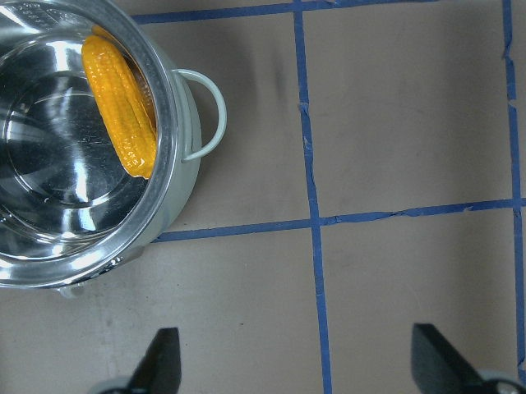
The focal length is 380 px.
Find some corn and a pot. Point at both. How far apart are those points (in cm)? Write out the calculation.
Corn: pixel (121, 103), depth ≈ 32.4 cm
Pot: pixel (77, 217), depth ≈ 38.6 cm
Offset in the image plane ≈ 12.3 cm
Depth offset = 38.6 - 32.4 = 6.2 cm
Total distance = √(offset in the image plane² + depth offset²) = √(12.3² + 6.2²) = 13.8 cm
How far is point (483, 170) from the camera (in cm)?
43.4
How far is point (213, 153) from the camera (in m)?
0.420
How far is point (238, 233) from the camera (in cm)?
42.7
